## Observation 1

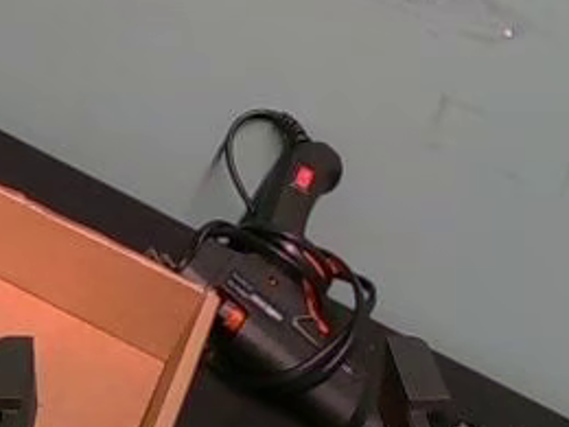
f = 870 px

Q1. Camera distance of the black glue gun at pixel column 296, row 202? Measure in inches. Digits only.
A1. 14.9

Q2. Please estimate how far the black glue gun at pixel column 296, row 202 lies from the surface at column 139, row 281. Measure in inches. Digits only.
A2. 3.2

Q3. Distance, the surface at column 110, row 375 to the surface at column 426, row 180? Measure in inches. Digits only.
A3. 6.8

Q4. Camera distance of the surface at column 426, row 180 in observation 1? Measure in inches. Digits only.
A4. 16.4

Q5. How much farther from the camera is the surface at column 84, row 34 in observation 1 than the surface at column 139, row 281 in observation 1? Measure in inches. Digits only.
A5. 2.9

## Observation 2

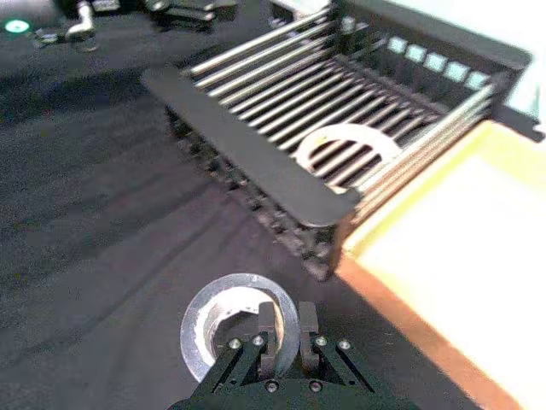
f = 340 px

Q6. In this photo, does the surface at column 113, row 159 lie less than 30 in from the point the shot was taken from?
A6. Yes.

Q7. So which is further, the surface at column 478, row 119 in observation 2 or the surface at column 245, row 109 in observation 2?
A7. surface at column 245, row 109 in observation 2

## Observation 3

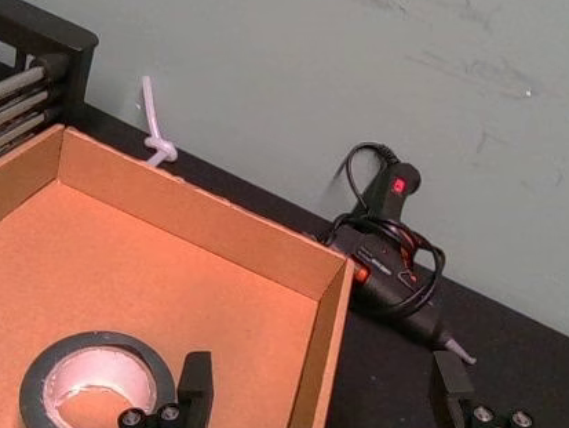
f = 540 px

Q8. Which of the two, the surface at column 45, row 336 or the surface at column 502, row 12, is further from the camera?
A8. surface at column 502, row 12

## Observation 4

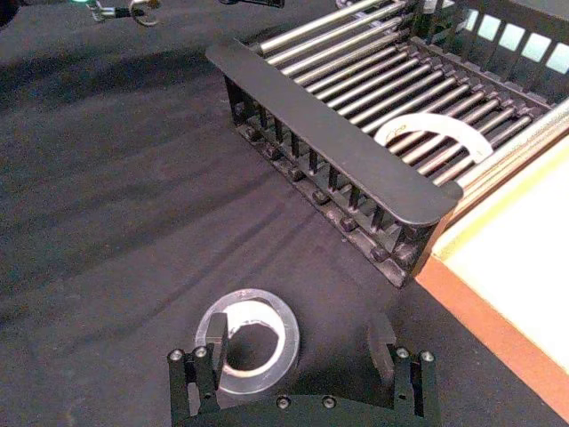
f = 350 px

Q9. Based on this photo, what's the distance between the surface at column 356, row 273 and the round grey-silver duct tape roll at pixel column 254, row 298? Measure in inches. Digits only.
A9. 3.0

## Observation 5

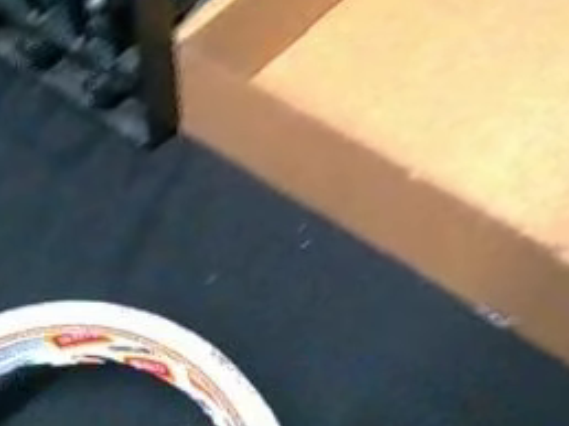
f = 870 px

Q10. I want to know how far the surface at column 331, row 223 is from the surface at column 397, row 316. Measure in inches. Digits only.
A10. 1.4

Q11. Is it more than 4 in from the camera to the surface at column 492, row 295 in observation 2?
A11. Yes.

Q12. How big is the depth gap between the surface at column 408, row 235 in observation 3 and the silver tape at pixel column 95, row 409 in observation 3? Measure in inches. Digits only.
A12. 4.6

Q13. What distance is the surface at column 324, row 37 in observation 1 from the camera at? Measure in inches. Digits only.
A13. 15.4

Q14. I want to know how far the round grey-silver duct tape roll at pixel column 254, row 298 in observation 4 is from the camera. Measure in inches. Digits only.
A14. 8.4

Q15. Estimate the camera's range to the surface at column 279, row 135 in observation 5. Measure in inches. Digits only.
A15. 10.0

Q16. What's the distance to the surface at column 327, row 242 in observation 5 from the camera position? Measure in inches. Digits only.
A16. 10.2

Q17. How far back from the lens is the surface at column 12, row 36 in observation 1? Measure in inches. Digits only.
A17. 16.5

